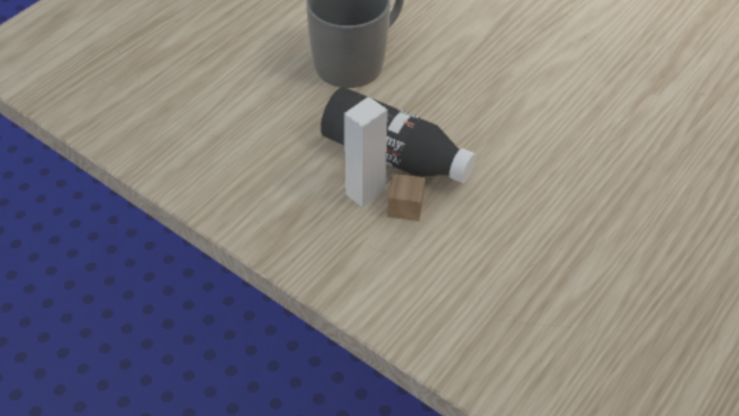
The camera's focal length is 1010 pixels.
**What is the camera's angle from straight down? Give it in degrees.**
39°

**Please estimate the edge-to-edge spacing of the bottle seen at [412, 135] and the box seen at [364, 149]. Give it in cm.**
1.1cm

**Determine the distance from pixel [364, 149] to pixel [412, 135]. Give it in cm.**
6.8cm

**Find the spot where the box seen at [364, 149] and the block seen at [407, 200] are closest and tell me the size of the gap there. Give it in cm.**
0.7cm

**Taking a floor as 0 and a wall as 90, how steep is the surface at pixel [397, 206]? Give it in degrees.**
89°

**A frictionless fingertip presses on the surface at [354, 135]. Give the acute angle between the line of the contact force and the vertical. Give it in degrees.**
90°

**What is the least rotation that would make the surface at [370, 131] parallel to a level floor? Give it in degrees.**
89°

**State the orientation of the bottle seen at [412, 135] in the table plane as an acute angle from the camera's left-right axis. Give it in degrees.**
30°

